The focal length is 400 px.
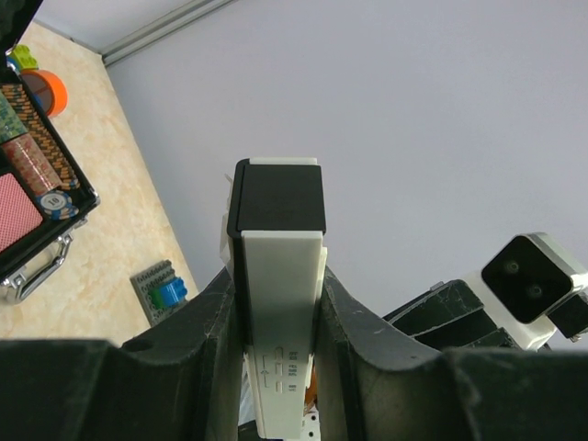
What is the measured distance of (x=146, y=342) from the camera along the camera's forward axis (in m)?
0.074

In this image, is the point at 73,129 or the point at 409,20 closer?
the point at 73,129

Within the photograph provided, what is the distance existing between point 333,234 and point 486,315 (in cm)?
61.8

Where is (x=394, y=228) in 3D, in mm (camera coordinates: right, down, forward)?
(207, 16, 833)

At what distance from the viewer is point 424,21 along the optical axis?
30.79 inches

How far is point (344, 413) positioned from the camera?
0.220 feet

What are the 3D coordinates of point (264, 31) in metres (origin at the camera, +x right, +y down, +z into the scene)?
(-0.063, -0.393, 0.820)

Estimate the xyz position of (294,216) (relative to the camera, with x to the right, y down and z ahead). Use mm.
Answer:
(0, -1, 93)

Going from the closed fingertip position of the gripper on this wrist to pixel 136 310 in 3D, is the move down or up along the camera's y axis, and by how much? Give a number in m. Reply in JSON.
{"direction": "down", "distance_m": 0.118}

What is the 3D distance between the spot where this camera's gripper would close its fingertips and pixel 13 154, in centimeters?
43.3

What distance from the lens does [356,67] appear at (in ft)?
2.646

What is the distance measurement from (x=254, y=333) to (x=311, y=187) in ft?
0.161

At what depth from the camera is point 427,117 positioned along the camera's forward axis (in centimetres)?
80.0

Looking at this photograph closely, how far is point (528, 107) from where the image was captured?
30.54 inches

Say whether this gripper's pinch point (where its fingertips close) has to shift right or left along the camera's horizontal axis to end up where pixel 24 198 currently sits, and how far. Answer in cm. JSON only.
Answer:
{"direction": "left", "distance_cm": 30.3}

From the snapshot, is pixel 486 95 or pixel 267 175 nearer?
pixel 267 175

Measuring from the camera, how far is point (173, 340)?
75mm

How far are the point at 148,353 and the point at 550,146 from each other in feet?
2.938

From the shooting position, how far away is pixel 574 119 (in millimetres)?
768

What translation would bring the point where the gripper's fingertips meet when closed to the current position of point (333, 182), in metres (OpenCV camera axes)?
(0.087, -0.099, 0.689)

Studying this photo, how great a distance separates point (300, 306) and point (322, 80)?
776 mm

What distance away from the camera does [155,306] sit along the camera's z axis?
0.633 metres

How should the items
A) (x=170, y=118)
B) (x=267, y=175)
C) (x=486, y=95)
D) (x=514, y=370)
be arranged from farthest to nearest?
(x=170, y=118)
(x=486, y=95)
(x=267, y=175)
(x=514, y=370)

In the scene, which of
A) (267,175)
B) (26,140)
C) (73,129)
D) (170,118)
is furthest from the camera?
(170,118)

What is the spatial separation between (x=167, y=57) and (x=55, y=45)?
24.3cm

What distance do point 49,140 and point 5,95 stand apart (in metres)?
0.067

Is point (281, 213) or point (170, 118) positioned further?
point (170, 118)
